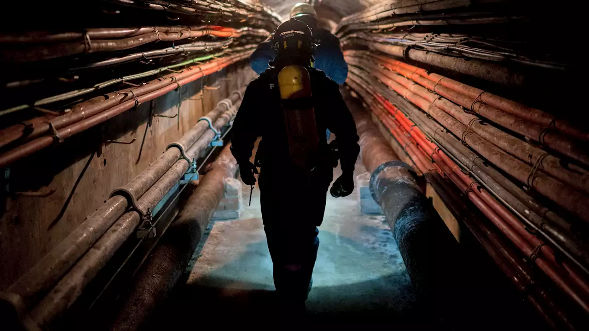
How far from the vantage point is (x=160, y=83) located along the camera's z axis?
4.37 meters

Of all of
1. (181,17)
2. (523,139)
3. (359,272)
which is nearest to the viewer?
(523,139)

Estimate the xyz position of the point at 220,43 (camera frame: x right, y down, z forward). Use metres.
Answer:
(-1.38, -2.27, 7.18)

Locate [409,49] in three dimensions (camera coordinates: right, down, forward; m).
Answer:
(1.69, -1.70, 5.64)

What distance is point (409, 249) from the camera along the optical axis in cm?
352

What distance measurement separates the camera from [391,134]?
764cm

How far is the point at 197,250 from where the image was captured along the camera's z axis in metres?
4.75

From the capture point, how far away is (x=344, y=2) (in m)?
13.5

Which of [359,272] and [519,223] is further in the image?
[359,272]

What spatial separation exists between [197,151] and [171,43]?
1.53 m

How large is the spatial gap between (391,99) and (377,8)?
8.74 ft

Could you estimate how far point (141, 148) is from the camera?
500 cm

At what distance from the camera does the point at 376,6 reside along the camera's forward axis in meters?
8.55

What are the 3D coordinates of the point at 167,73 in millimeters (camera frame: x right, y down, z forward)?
(-1694, -1233, 5152)

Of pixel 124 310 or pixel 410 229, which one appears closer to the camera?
pixel 124 310

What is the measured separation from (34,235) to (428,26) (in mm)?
5502

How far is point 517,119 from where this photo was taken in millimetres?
2992

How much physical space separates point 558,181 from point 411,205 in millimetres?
1785

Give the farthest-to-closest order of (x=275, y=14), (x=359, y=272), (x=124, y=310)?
(x=275, y=14)
(x=359, y=272)
(x=124, y=310)

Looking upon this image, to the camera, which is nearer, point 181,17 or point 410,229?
point 410,229

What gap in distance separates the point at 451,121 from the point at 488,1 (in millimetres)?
1381

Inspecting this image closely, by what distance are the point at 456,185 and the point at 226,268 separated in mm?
2751

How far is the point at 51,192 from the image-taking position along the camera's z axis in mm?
2754
